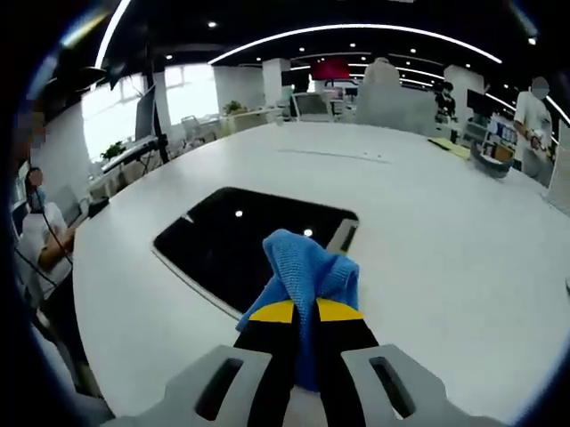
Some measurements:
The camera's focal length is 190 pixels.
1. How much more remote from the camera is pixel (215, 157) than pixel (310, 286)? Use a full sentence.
The distance from the camera to pixel (215, 157) minus the distance to pixel (310, 286) comes out to 401 millimeters.
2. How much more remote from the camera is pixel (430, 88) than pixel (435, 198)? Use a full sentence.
The distance from the camera to pixel (430, 88) minus the distance to pixel (435, 198) comes out to 3729 millimeters.
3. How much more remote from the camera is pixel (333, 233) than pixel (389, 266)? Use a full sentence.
The distance from the camera to pixel (333, 233) minus the distance to pixel (389, 266) comes out to 36 millimeters.
